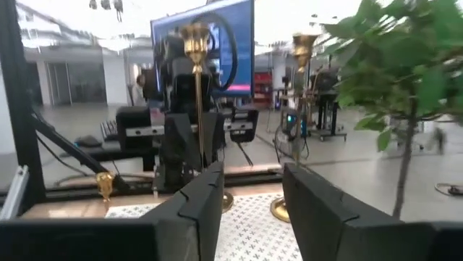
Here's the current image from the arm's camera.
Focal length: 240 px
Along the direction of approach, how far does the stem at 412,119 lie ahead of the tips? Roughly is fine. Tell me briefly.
18 centimeters.
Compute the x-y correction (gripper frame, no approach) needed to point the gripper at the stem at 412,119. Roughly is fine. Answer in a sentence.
Shift 22 centimeters to the right and 3 centimeters down.
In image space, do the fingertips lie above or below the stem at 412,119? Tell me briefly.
The fingertips appear below the stem at 412,119 in the 2D image.
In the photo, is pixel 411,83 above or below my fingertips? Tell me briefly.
Pixel 411,83 appears above the fingertips in the photo.
